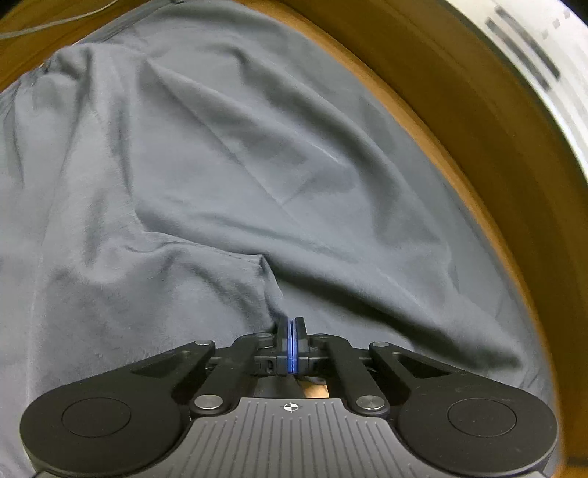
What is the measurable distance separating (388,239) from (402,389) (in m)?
0.141

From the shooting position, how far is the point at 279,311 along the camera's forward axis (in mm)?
149

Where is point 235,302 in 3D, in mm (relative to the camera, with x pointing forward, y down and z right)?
(146, 30, -33)

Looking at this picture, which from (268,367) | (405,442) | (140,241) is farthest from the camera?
(140,241)

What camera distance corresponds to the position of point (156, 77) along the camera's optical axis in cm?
16.3

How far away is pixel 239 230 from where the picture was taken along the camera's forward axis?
6.19 inches

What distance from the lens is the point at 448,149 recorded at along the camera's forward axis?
26.4cm

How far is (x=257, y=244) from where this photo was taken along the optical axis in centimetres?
15.6

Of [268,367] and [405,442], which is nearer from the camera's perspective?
[405,442]

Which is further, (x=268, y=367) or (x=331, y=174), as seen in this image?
(x=331, y=174)

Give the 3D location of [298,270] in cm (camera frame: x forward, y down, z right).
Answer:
(15.9, 1.3, 0.1)

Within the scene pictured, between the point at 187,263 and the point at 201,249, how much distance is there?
1.1 cm

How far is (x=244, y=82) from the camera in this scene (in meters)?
0.187

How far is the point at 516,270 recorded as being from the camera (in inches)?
10.11

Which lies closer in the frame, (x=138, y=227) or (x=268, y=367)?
(x=268, y=367)

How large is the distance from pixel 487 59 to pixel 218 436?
0.342 m

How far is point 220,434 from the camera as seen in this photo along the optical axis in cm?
4.7

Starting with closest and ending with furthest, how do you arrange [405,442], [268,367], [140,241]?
[405,442]
[268,367]
[140,241]

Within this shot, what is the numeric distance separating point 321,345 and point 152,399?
0.221 feet

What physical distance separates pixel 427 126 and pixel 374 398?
0.303 meters

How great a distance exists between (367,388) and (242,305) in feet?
0.314

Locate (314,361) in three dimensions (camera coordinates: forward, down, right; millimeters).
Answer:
(95, 42, 7)

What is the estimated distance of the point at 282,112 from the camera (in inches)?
7.46
